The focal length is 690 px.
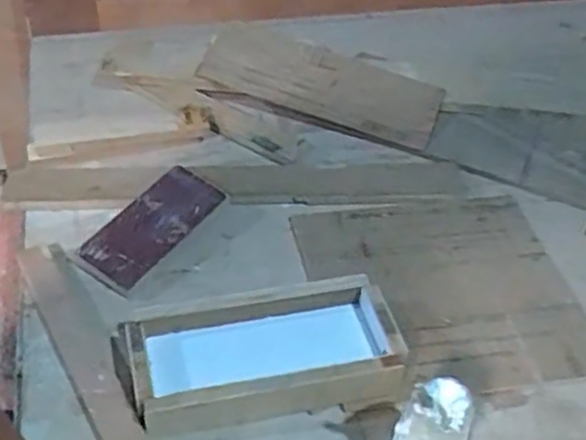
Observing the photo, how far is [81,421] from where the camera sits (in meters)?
0.692

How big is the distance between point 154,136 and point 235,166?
12.6 centimetres

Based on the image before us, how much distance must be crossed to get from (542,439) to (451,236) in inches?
11.22

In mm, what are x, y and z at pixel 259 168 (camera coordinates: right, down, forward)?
(-48, -72, 982)

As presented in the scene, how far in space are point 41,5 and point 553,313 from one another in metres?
1.260

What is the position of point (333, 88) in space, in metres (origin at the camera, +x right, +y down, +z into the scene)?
(0.061, -0.202, 1.089)

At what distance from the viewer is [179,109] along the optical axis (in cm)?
101.3

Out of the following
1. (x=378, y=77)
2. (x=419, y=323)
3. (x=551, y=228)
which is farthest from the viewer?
(x=378, y=77)

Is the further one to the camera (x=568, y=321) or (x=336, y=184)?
(x=336, y=184)

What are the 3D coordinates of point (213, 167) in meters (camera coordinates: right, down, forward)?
(-0.110, -0.072, 0.953)

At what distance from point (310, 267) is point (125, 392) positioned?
290 millimetres

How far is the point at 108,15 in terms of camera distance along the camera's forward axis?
155.5 cm

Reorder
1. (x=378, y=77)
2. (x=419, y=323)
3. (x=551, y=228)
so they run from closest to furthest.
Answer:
(x=419, y=323) → (x=551, y=228) → (x=378, y=77)

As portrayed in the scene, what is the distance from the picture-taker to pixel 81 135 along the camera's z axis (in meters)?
0.989

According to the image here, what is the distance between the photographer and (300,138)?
1028mm

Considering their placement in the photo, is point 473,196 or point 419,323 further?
point 473,196

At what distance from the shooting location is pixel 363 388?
0.724 metres

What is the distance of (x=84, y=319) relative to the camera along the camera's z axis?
782 mm

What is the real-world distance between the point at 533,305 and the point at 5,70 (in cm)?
133.8

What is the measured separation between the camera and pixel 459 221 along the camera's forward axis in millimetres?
937

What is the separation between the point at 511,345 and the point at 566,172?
34.5 cm

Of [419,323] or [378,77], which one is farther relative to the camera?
[378,77]

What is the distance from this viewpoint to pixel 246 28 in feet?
3.745
